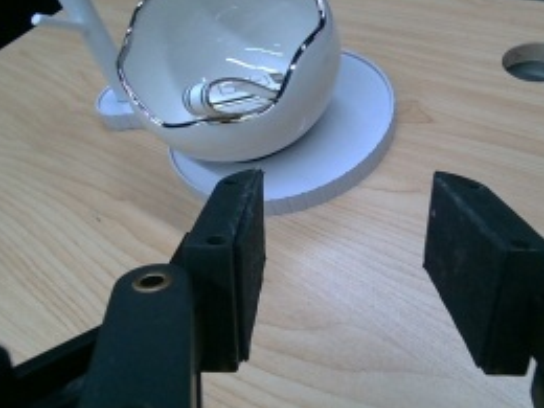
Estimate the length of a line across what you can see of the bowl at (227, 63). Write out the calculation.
Actual size ≈ 12.5 cm
Opposite edges: (133, 106), (327, 8)
Apparent size = √((327 - 133)² + (106 - 8)²) = 217 px
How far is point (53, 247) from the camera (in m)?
0.308
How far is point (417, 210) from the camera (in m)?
0.273
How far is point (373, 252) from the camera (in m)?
0.260
